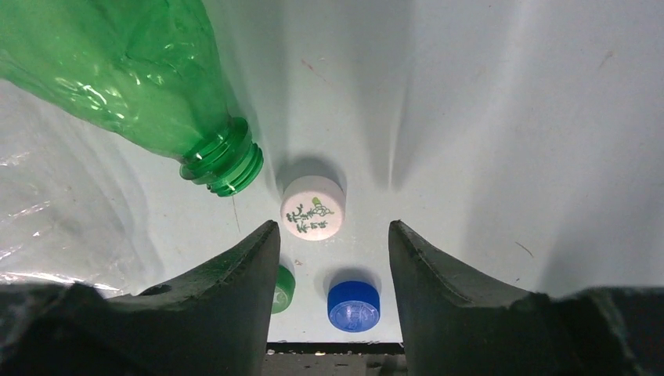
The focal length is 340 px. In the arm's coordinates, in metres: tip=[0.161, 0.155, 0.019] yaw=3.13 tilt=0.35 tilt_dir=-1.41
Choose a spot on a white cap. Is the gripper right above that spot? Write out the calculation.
White cap: at (314, 199)
Where the gripper would land: (333, 229)
Gap right in the image ≈ -0.008 m
Gap up in the image ≈ 0.014 m
Image right, in the arm's axes = (cos(yaw), sin(yaw)) = (cos(3.13), sin(3.13)) = (-1.000, 0.012)
Image up, in the arm's axes = (-sin(yaw), cos(yaw)) = (-0.012, -1.000)
Move = gap right * image right + gap up * image up = -0.008 * (-1.000, 0.012) + 0.014 * (-0.012, -1.000) = (0.008, -0.014) m
Goal = tip + move = (0.161, 0.155) + (0.008, -0.014) = (0.169, 0.141) m
Distance to move = sqrt(0.008^2 + (-0.014)^2) = 0.016 m
Lined up (within 0.02 m)? 0.016 < 0.02, so yes
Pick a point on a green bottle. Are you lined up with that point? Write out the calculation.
Green bottle: at (113, 58)
Where the gripper would land: (333, 229)
Gap right in the image ≈ -0.053 m
Gap up in the image ≈ 0.077 m
Image right, in the arm's axes = (cos(yaw), sin(yaw)) = (cos(3.13), sin(3.13)) = (-1.000, 0.012)
Image up, in the arm's axes = (-sin(yaw), cos(yaw)) = (-0.012, -1.000)
Move = gap right * image right + gap up * image up = -0.053 * (-1.000, 0.012) + 0.077 * (-0.012, -1.000) = (0.052, -0.078) m
Goal = tip + move = (0.161, 0.155) + (0.052, -0.078) = (0.213, 0.077) m
Distance to move = sqrt(0.052^2 + (-0.078)^2) = 0.094 m
Lined up (within 0.02 m)? 0.094 >= 0.02, so no
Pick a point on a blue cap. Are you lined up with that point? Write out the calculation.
Blue cap: at (353, 301)
Where the gripper would land: (333, 229)
Gap right in the image ≈ 0.010 m
Gap up in the image ≈ -0.054 m
Image right, in the arm's axes = (cos(yaw), sin(yaw)) = (cos(3.13), sin(3.13)) = (-1.000, 0.012)
Image up, in the arm's axes = (-sin(yaw), cos(yaw)) = (-0.012, -1.000)
Move = gap right * image right + gap up * image up = 0.010 * (-1.000, 0.012) + (-0.054) * (-0.012, -1.000) = (-0.009, 0.054) m
Goal = tip + move = (0.161, 0.155) + (-0.009, 0.054) = (0.152, 0.209) m
Distance to move = sqrt((-0.009)^2 + 0.054^2) = 0.055 m
Lined up (within 0.02 m)? 0.055 >= 0.02, so no
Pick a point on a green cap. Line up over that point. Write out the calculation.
Green cap: at (284, 289)
Where the gripper would land: (333, 229)
Gap right in the image ≈ -0.027 m
Gap up in the image ≈ -0.046 m
Image right, in the arm's axes = (cos(yaw), sin(yaw)) = (cos(3.13), sin(3.13)) = (-1.000, 0.012)
Image up, in the arm's axes = (-sin(yaw), cos(yaw)) = (-0.012, -1.000)
Move = gap right * image right + gap up * image up = -0.027 * (-1.000, 0.012) + (-0.046) * (-0.012, -1.000) = (0.028, 0.046) m
Goal = tip + move = (0.161, 0.155) + (0.028, 0.046) = (0.189, 0.201) m
Distance to move = sqrt(0.028^2 + 0.046^2) = 0.054 m
Lined up to begin with (within 0.02 m)? 0.054 >= 0.02, so no
